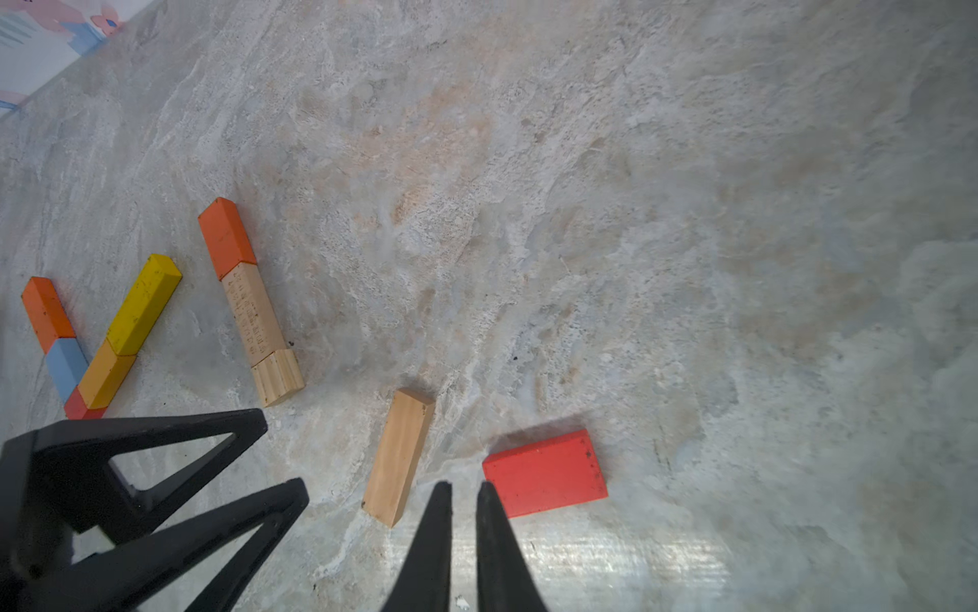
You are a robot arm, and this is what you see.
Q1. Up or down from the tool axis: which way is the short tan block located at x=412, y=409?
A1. down

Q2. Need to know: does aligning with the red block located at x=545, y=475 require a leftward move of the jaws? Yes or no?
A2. no

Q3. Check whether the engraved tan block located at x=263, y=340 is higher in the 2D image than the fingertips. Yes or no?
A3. yes

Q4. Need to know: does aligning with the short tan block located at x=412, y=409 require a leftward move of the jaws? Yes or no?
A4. yes

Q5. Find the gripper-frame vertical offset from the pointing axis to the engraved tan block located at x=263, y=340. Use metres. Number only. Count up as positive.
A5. -0.048

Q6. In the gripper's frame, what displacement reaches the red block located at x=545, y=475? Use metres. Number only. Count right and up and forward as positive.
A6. [0.041, -0.070, 0.065]

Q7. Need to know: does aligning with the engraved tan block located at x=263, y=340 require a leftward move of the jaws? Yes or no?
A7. yes

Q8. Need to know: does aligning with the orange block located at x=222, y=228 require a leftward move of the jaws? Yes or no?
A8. yes

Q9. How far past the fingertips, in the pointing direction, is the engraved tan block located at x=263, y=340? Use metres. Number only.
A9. 0.154

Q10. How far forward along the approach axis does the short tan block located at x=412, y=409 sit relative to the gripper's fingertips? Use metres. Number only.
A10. 0.102

